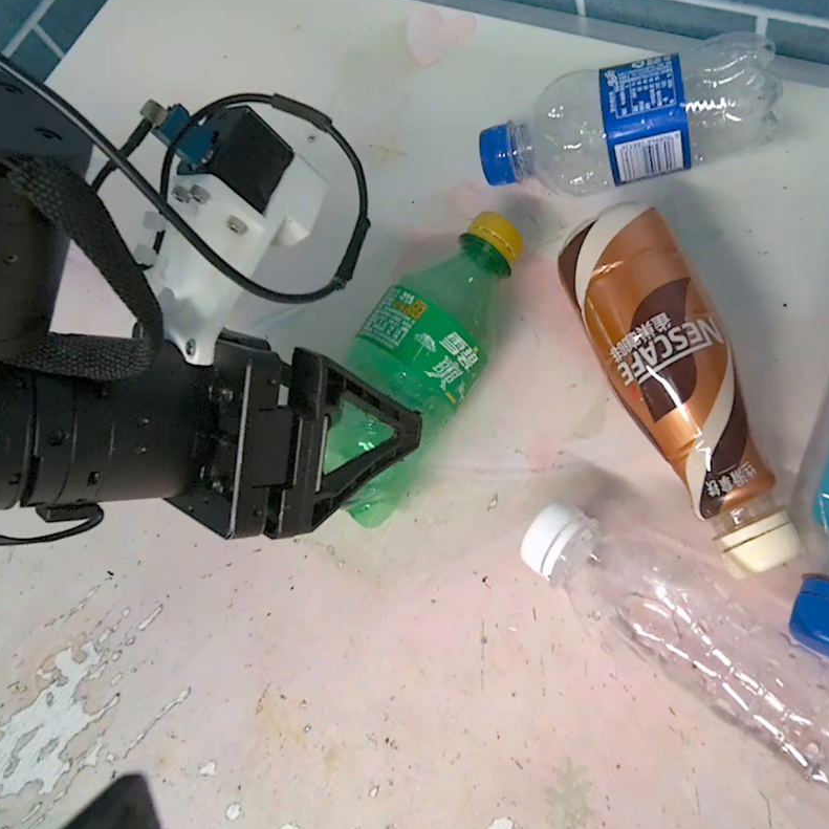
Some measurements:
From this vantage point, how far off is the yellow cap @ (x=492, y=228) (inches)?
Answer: 14.6 in
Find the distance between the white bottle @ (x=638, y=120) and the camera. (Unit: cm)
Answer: 36.2 cm
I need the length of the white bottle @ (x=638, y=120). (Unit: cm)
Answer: 15.6 cm
